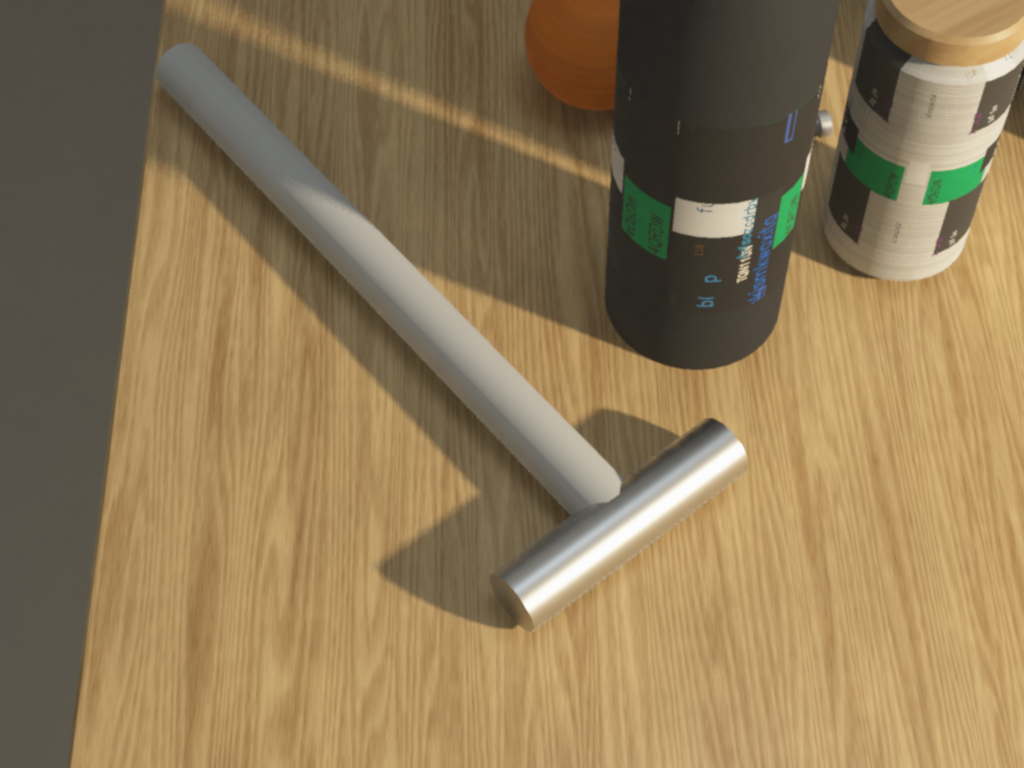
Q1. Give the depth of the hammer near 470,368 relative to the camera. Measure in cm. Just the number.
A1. 69.8

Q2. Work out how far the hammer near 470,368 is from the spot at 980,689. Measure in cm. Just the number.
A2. 23.3

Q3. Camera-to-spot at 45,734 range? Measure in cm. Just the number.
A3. 153.3

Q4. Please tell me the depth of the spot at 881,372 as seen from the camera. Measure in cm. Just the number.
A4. 72.4

